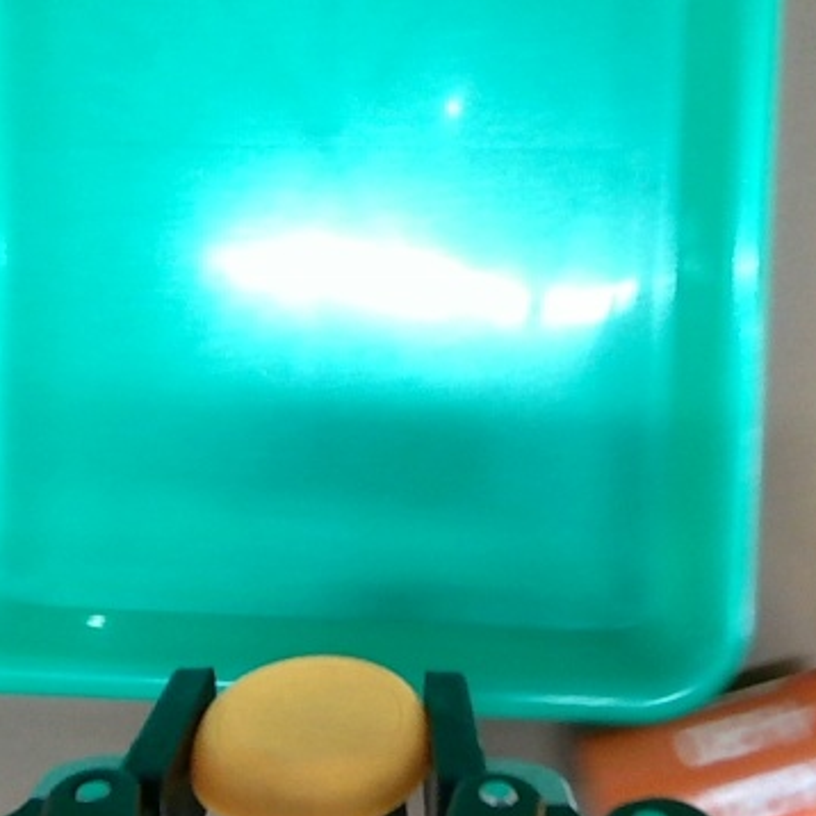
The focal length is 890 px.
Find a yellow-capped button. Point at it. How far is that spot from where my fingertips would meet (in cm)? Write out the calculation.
Where the fingertips would meet: pixel (323, 726), depth ≈ 16.4 cm
Yellow-capped button: pixel (313, 744), depth ≈ 13.3 cm
Ahead = object depth − fingertip depth = 13.3 − 16.4 = -3.1 cm
Right of the fingertips ≈ 0.1 cm
Down from the fingertips ≈ -0.9 cm
Straight-line distance = √(ahead² + right² + down²) = √((-3.1)² + 0.1² + (-0.9)²) = 3.2 cm
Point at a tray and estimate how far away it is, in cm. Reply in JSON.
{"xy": [333, 185], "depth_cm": 27.2}
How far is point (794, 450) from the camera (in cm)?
27.1
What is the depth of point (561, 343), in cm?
27.2
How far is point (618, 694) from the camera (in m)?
0.259
